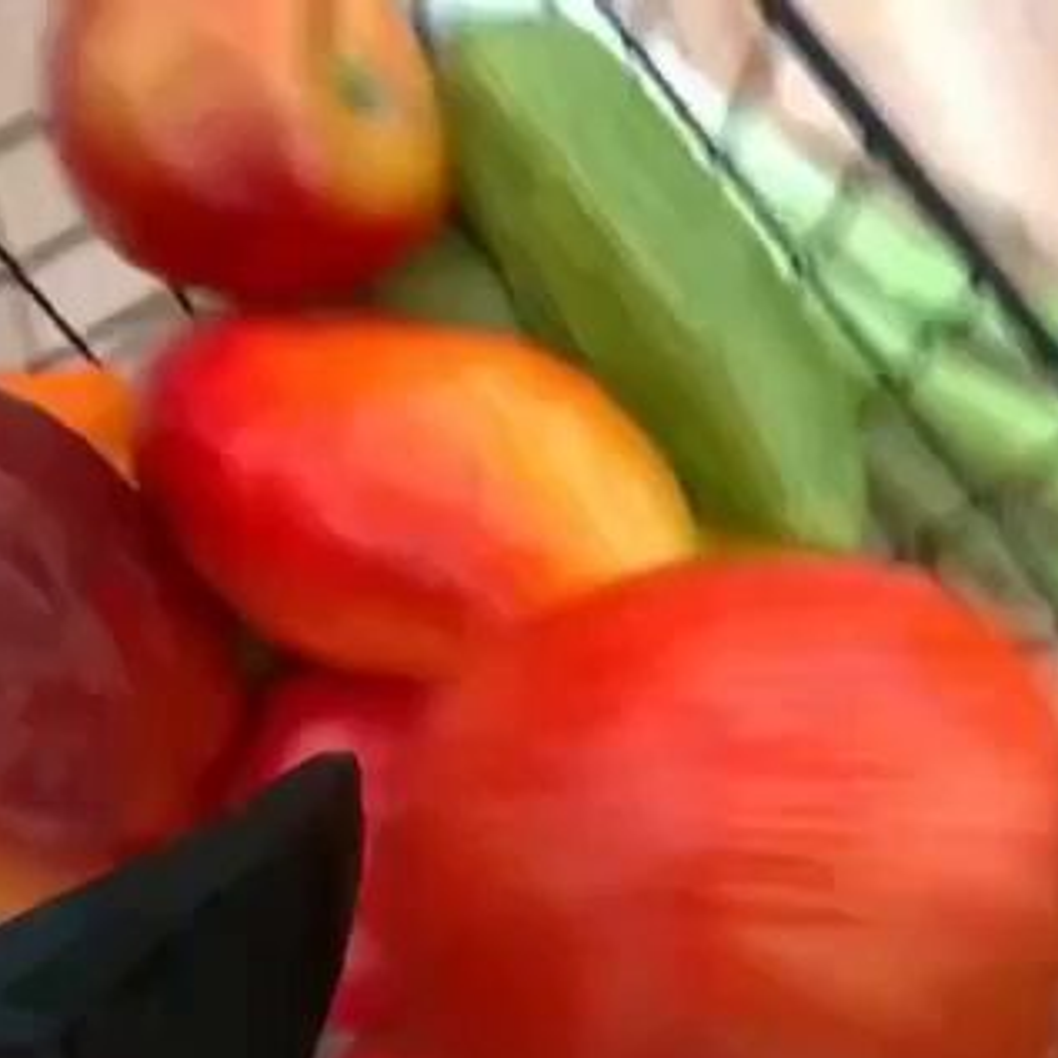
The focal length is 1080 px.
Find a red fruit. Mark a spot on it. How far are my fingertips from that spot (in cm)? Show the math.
Where the fingertips would meet: pixel (717, 792), depth ≈ 10.9 cm
Red fruit: pixel (245, 115), depth ≈ 16.4 cm
Ahead = object depth - fingertip depth = 16.4 - 10.9 = 5.5 cm
Right of the fingertips ≈ -6.7 cm
Down from the fingertips ≈ -9.4 cm
Total distance = √(ahead² + right² + down²) = √(5.5² + (-6.7)² + (-9.4)²) = 12.8 cm
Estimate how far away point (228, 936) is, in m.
0.075
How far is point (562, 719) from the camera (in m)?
0.087
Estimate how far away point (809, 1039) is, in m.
0.078
